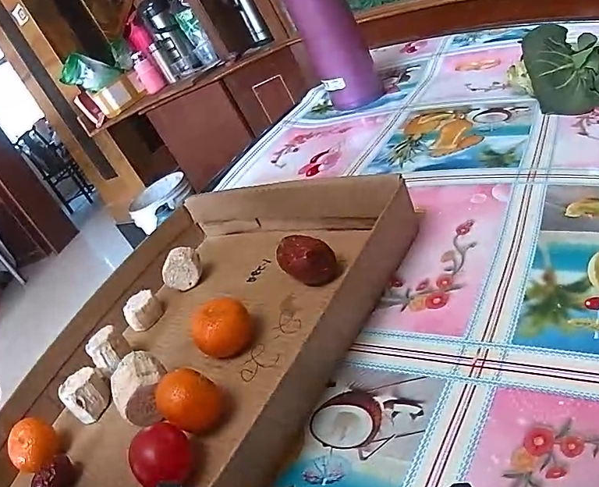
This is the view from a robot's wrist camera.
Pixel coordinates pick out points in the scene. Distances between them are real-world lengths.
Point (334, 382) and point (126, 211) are 2370 millimeters apart.
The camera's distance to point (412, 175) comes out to 334 millimeters.
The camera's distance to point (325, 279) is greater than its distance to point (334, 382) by 54 millimeters.
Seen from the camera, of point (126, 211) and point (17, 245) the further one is point (17, 245).
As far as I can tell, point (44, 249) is 3533 millimeters from the camera.
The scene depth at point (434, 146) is 363 millimeters.
